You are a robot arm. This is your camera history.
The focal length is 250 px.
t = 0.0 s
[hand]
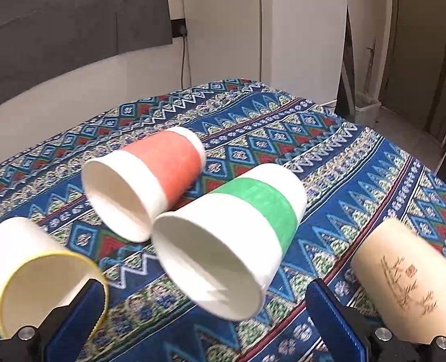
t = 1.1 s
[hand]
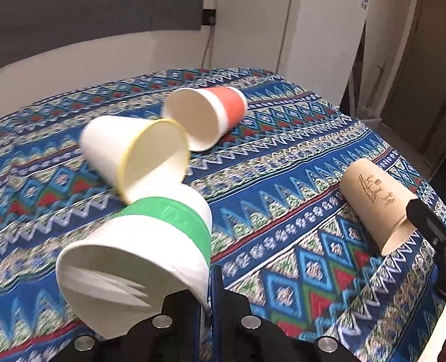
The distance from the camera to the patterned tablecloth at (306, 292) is 0.170 m.
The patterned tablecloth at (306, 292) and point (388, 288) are 0.093 m apart.
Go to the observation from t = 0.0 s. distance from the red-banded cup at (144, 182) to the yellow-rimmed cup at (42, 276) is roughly 0.085 m
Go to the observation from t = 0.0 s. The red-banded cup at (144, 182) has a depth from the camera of 0.154 m.
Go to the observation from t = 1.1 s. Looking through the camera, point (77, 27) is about 0.734 m away.
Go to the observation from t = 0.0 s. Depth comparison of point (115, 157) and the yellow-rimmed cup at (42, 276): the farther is point (115, 157).
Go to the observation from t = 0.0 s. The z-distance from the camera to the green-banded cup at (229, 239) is 0.104 m.
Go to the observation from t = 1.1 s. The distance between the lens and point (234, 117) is 0.283 m.
